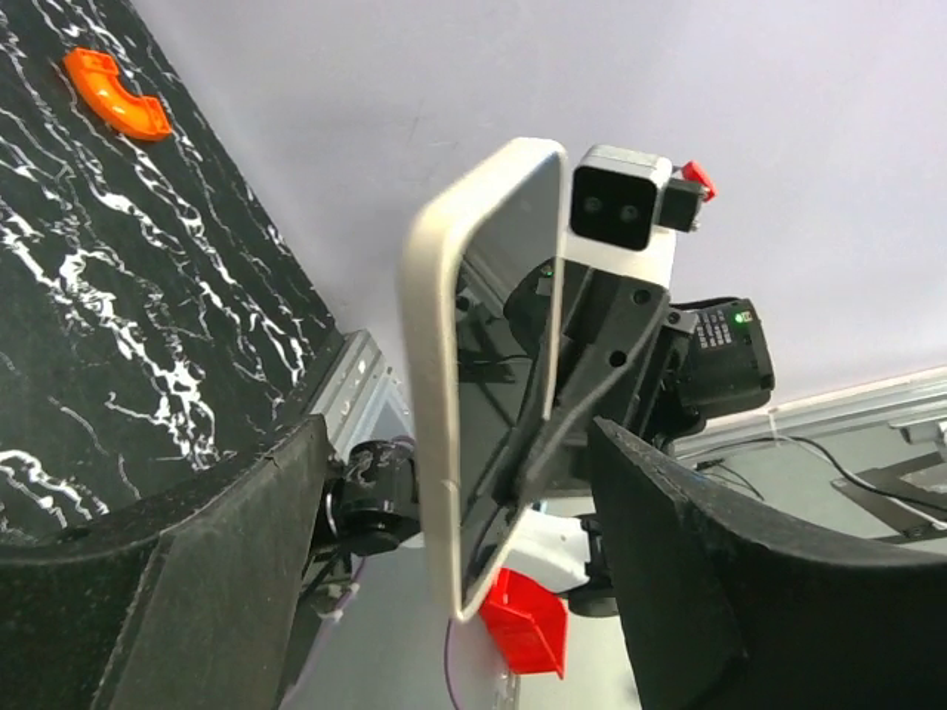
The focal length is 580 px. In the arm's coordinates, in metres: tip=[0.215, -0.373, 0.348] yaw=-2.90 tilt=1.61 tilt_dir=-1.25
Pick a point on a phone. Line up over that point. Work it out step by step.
Phone: at (474, 385)
Going straight down, the gripper lands at: (455, 430)
Offset right in the picture ≈ -0.004 m
Offset up in the picture ≈ 0.009 m
Picture right, in the arm's axes = (cos(yaw), sin(yaw)) = (cos(-2.90), sin(-2.90)) = (-0.971, -0.239)
Picture up, in the arm's axes = (-sin(yaw), cos(yaw)) = (0.239, -0.971)
Move = offset right × picture right + offset up × picture up = -0.004 × (-0.971, -0.239) + 0.009 × (0.239, -0.971) = (0.006, -0.008) m
Target = tip + move = (0.215, -0.373) + (0.006, -0.008) = (0.221, -0.381) m
Distance to move = √(0.006² + (-0.008)²) = 0.010 m
Lined up to begin with (within 0.02 m)? 0.010 < 0.02, so yes
